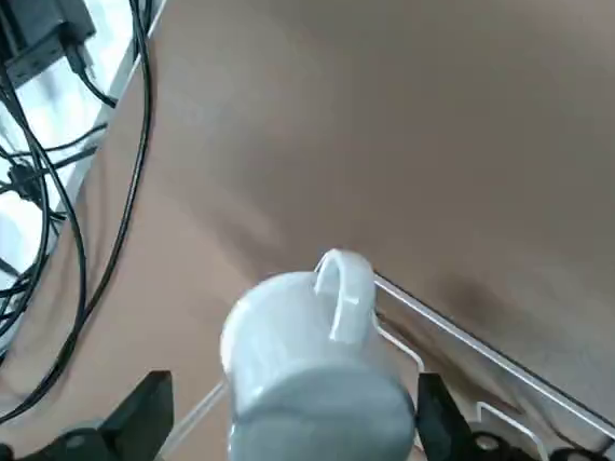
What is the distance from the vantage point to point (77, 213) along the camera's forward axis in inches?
14.33

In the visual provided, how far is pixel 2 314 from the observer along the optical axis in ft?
1.313

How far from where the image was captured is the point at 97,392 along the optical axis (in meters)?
0.385

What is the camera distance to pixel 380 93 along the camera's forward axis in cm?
27.6

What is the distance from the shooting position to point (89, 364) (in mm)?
383

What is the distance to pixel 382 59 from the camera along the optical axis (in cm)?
27.3

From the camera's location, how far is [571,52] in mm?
241

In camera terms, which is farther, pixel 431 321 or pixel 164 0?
pixel 164 0

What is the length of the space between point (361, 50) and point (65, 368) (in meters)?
0.381

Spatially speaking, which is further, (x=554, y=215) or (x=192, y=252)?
(x=192, y=252)

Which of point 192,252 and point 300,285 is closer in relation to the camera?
point 300,285

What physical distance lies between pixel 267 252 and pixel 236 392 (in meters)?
0.183

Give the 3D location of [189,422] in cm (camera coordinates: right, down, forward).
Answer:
(-10.3, 16.7, 35.9)

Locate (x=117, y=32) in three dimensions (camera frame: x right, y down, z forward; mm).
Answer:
(-149, -155, 334)

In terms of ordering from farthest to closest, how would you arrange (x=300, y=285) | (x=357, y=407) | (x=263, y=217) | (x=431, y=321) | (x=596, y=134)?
1. (x=263, y=217)
2. (x=431, y=321)
3. (x=596, y=134)
4. (x=300, y=285)
5. (x=357, y=407)

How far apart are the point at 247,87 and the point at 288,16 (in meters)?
0.055

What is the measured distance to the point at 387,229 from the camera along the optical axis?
0.286 meters

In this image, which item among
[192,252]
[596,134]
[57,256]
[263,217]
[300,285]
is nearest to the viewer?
[300,285]

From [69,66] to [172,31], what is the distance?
10.4 cm

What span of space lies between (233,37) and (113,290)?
9.06 inches

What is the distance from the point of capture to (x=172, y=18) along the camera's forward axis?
1.026 ft

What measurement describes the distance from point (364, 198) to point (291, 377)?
18.2 cm

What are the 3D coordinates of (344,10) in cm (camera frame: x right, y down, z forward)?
(2.4, -14.4, 27.5)
